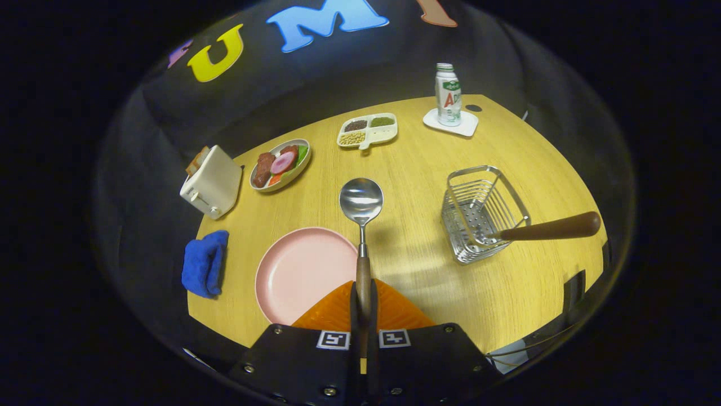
Operator: what is distance of the spot at (470, 218) to the camera
Robot: 24.7 cm
Operator: How far away from the viewer does the spot at (227, 250) sit?
Robot: 35.0 cm
Operator: Identify whichever of the brown wooden handle at (364, 284) and the spot at (523, 197) lies farther from the camera.
Robot: The spot at (523, 197)
Operator: How much extra distance from the camera does the spot at (488, 140) have compared with the spot at (338, 244)?
Robot: 8.0 cm
Operator: How far is the spot at (345, 220) from where the picture was taken?
Robot: 31.6 cm
Operator: Checking: how far is the spot at (410, 177) from my camera right now?
Robot: 33.7 cm
Operator: Not the pixel distance, the real one: how far is the brown wooden handle at (364, 284) from the spot at (523, 197)?
Robot: 32.1 cm
